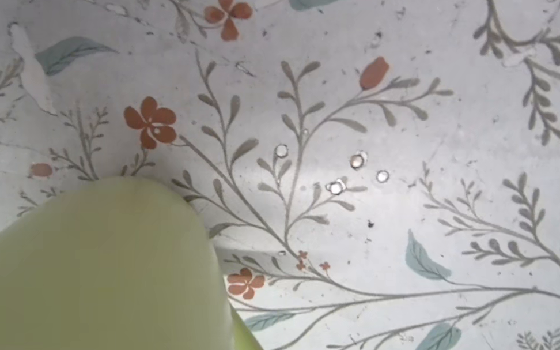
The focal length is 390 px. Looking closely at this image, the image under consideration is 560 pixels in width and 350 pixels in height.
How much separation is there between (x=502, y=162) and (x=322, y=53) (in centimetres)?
8.0

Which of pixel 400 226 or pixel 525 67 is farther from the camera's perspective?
pixel 400 226

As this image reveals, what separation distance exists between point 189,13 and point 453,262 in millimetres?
143

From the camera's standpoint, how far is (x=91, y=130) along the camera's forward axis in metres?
0.144

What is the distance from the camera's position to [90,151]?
14.7 centimetres

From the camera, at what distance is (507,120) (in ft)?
0.504

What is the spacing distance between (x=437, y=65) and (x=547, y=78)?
3.8 centimetres

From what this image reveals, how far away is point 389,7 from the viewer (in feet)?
0.449

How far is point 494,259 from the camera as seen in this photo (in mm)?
176

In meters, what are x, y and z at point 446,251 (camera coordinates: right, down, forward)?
(0.069, 0.031, 0.173)

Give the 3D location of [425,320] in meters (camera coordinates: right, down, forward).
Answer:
(0.065, 0.063, 0.186)

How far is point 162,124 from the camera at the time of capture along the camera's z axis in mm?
145

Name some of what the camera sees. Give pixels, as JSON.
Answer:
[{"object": "yellow-green mug", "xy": [82, 300]}]

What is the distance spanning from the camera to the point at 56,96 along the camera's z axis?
13.8 cm

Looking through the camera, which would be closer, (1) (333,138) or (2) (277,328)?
(1) (333,138)

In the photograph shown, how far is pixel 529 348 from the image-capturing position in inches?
7.66

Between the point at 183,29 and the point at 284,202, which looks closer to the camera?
the point at 183,29

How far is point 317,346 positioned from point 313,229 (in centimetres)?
6.0
